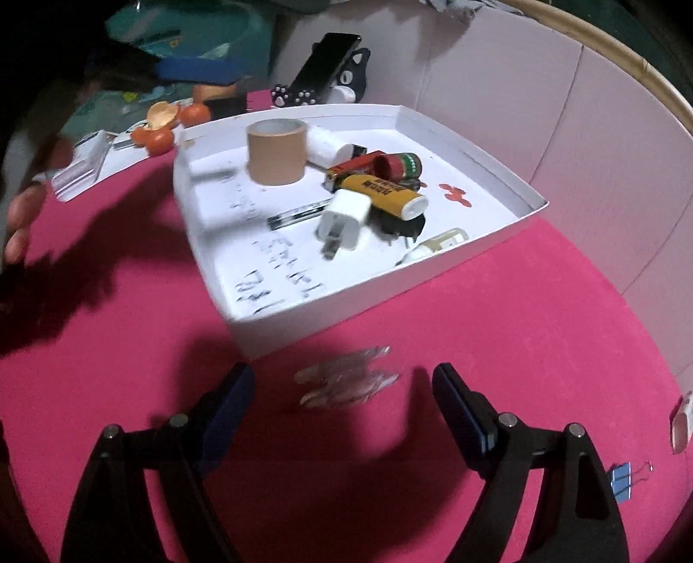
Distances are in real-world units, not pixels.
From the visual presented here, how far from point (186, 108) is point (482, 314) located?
0.425 metres

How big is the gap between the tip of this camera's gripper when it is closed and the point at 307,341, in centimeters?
2.3

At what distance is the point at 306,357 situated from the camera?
0.128 metres

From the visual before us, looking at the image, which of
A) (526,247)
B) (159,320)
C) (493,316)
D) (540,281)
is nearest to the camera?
(159,320)

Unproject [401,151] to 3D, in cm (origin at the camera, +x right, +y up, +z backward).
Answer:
(7.1, 17.3, -29.0)

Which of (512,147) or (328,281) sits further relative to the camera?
(512,147)

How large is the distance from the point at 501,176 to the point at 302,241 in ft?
0.777

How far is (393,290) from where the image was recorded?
0.462 feet

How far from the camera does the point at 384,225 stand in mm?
175

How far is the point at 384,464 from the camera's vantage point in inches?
3.93

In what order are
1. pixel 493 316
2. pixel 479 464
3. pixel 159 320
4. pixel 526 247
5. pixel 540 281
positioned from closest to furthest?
pixel 479 464, pixel 159 320, pixel 493 316, pixel 540 281, pixel 526 247

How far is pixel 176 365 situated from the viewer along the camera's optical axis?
0.113 metres

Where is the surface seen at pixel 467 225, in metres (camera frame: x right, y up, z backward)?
(0.109, 0.059, -0.212)

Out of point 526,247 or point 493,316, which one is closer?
point 493,316

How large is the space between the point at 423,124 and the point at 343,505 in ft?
1.306

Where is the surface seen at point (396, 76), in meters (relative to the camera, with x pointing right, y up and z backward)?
(0.081, 0.332, -0.304)

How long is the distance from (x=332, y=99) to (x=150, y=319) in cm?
39.5

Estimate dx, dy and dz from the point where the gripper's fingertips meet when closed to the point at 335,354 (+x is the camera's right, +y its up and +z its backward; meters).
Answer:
(-0.006, 0.005, -0.002)

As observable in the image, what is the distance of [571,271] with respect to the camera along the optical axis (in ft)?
0.668

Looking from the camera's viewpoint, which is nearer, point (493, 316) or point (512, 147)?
point (493, 316)

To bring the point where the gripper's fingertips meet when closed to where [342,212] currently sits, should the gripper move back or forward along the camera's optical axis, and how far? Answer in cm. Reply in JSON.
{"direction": "forward", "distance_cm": 2.4}

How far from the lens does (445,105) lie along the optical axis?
0.284 m

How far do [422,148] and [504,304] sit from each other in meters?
0.246

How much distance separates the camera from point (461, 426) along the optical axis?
74 millimetres

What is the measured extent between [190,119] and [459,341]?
0.401 m

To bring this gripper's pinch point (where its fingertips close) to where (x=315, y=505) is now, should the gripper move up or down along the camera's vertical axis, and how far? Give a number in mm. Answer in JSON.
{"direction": "down", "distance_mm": 53}

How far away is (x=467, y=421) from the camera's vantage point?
70 mm
